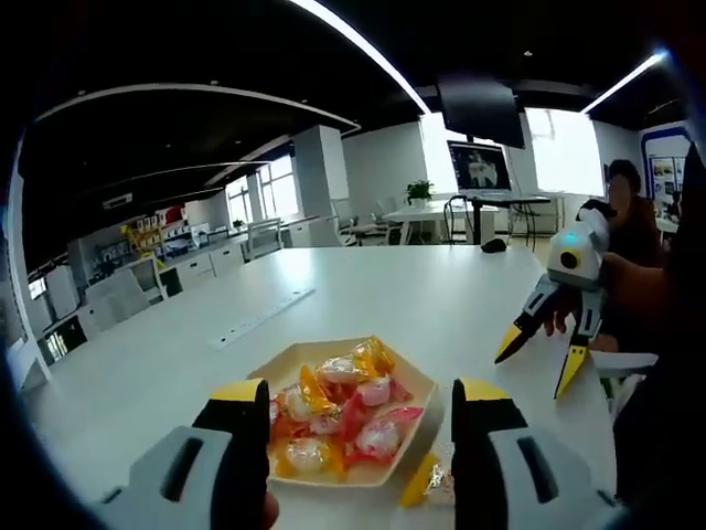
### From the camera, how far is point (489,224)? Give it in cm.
~235.8 cm

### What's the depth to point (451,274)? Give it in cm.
~53.9 cm

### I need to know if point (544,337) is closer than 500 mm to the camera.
yes

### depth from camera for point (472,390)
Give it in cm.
~8.6 cm

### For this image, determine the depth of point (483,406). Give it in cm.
~7.4 cm

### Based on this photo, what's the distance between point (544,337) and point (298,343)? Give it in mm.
~348 mm

